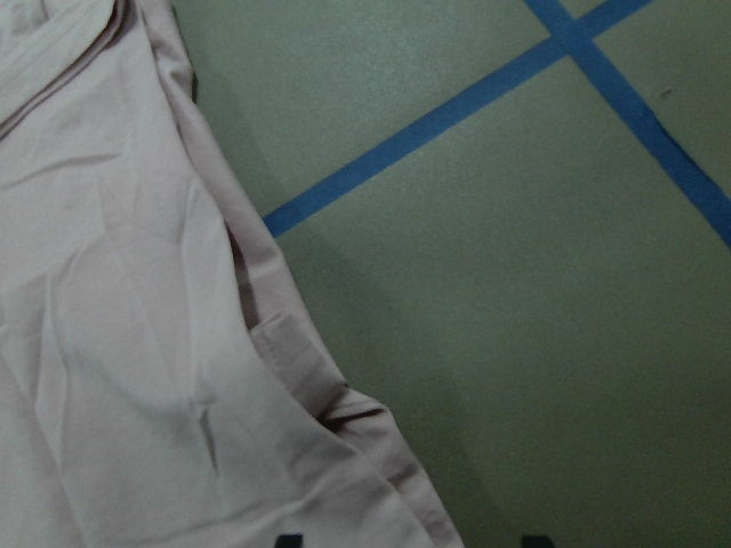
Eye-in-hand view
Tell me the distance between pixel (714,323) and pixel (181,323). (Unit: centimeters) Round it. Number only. 18
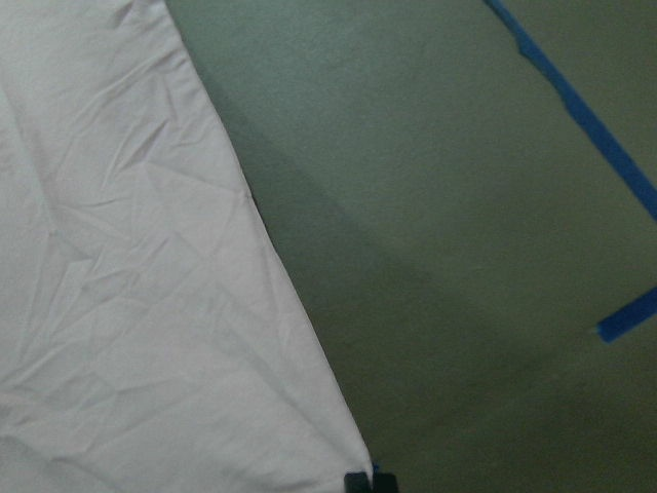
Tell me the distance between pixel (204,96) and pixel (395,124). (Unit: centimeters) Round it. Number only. 11
